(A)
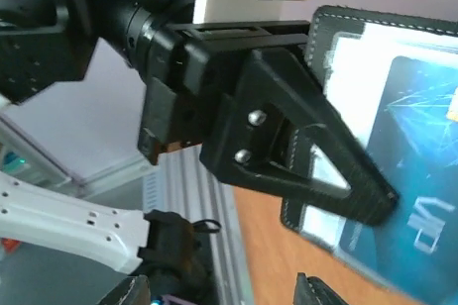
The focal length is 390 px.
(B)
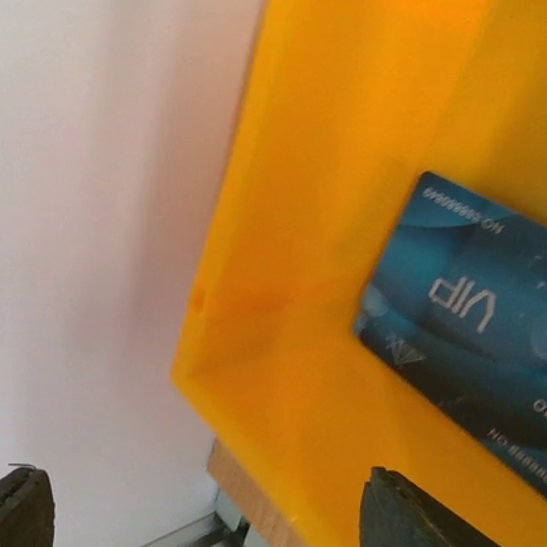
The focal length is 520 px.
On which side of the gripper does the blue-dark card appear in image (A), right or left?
Right

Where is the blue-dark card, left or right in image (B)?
Right

